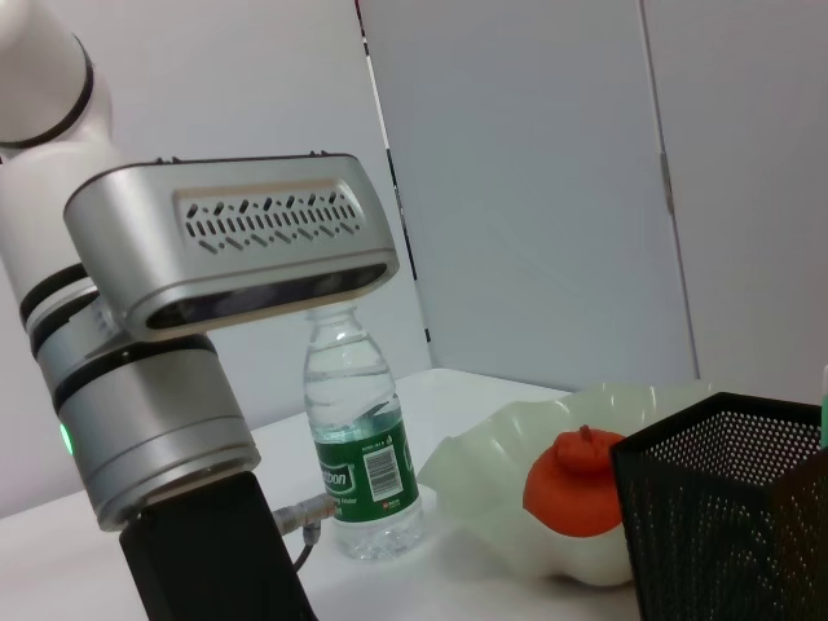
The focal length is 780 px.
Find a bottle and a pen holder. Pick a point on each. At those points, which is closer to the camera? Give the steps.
Bottle: pixel (355, 414), depth ≈ 49.1 cm
Pen holder: pixel (722, 484), depth ≈ 27.3 cm
Comparison: 27.3 < 49.1
Answer: pen holder
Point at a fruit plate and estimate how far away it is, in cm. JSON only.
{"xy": [475, 471], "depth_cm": 52.4}
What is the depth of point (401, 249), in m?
0.962
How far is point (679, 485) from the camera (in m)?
0.289
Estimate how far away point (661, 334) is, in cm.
65.1
